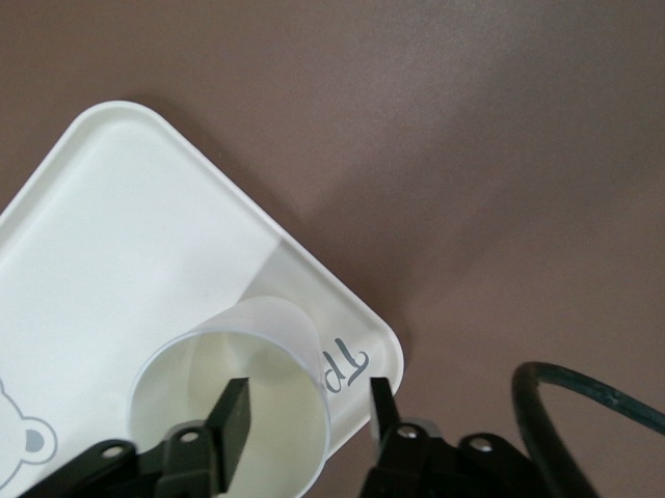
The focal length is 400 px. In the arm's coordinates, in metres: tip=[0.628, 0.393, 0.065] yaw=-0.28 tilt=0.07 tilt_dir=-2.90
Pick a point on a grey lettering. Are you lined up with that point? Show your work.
Grey lettering: pixel (339, 363)
Spot straight below the gripper: (319, 347)
Offset right in the picture ≈ 0.010 m
Offset up in the picture ≈ -0.016 m
Picture right, in the arm's axes = (cos(yaw), sin(yaw)) = (cos(-0.28), sin(-0.28)) = (0.961, -0.276)
Picture up, in the arm's axes = (-sin(yaw), cos(yaw)) = (0.276, 0.961)
Move = offset right × picture right + offset up × picture up = 0.010 × (0.961, -0.276) + (-0.016) × (0.276, 0.961) = (0.005, -0.018) m
Target = tip + move = (0.628, 0.393) + (0.005, -0.018) = (0.633, 0.375) m
Length of the move = √(0.005² + (-0.018)²) = 0.019 m
Lined up (within 0.02 m)? 0.019 < 0.02, so yes
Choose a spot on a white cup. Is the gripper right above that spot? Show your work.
White cup: pixel (281, 408)
Spot straight below the gripper: (319, 347)
Offset right in the picture ≈ -0.020 m
Offset up in the picture ≈ -0.031 m
Picture right, in the arm's axes = (cos(yaw), sin(yaw)) = (cos(-0.28), sin(-0.28)) = (0.961, -0.276)
Picture up, in the arm's axes = (-sin(yaw), cos(yaw)) = (0.276, 0.961)
Move = offset right × picture right + offset up × picture up = -0.020 × (0.961, -0.276) + (-0.031) × (0.276, 0.961) = (-0.028, -0.024) m
Target = tip + move = (0.628, 0.393) + (-0.028, -0.024) = (0.600, 0.369) m
Length of the move = √((-0.028)² + (-0.024)²) = 0.037 m
Lined up (within 0.02 m)? 0.037 ≥ 0.02, so no
